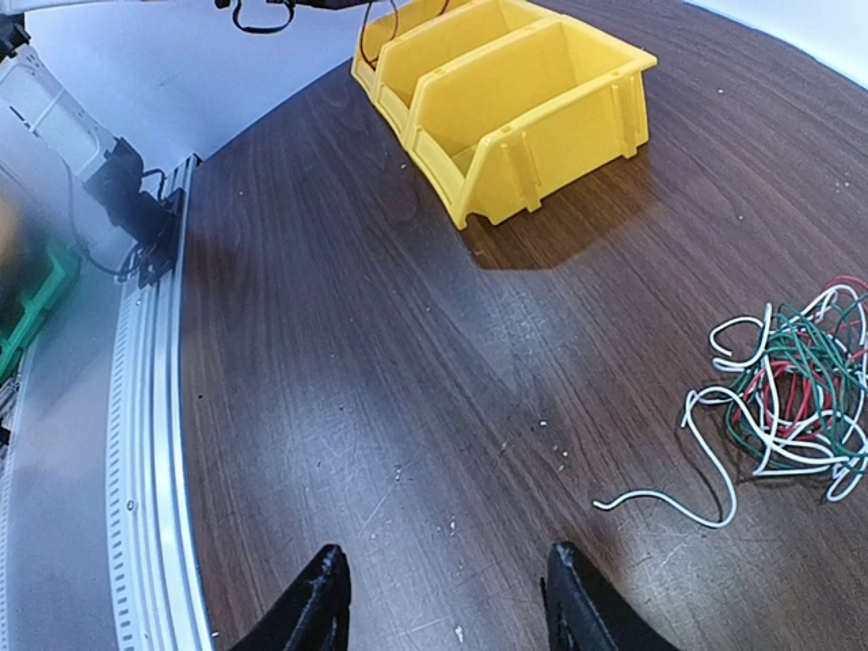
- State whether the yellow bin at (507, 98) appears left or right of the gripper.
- right
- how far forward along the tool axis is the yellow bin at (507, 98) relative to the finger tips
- about 347 mm
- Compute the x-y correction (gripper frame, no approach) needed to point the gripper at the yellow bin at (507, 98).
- 55 mm right and 119 mm up
